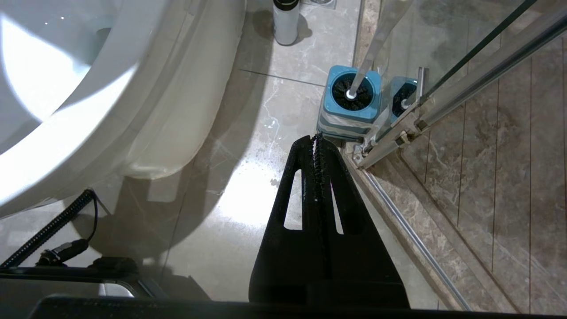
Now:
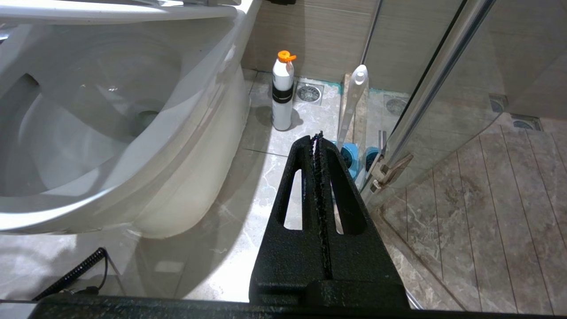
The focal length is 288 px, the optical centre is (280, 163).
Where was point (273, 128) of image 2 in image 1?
[275, 42]
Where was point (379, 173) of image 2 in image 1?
[411, 125]
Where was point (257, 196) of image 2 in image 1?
[256, 129]
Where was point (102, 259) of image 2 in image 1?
[91, 202]
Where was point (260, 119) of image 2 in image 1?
[259, 29]
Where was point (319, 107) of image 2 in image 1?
[333, 12]
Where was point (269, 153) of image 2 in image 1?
[270, 75]
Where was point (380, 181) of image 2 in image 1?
[409, 134]
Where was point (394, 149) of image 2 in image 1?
[442, 105]
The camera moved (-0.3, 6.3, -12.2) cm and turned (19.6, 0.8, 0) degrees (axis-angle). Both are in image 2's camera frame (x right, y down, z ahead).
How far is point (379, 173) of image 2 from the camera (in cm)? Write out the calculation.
In image 1: (411, 125)
Lens distortion: small
Without the rotation = (411, 125) rotated by (-19.6, -0.8, 0) degrees = (408, 225)
Shift in y = 225 - 173 = 52 px
Pixels from centre = 225 - 163 = 62 px
Depth = (focal length * move down - pixels from centre * move ahead) / shift = (288 * 6.3 - 62 * (-12.2)) / 52 = (1814.4 - (-756.4)) / 52 = 2570.8 / 52 = 49.4 cm
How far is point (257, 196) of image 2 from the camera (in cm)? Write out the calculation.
In image 1: (256, 129)
Lens distortion: small
Without the rotation = (256, 129) rotated by (-19.6, -0.8, 0) degrees = (251, 229)
Shift in y = 229 - 196 = 33 px
Pixels from centre = 229 - 163 = 66 px
Depth = (focal length * move down - pixels from centre * move ahead) / shift = (288 * 6.3 - 66 * (-12.2)) / 33 = (1814.4 - (-805.2)) / 33 = 2619.6 / 33 = 79.4 cm
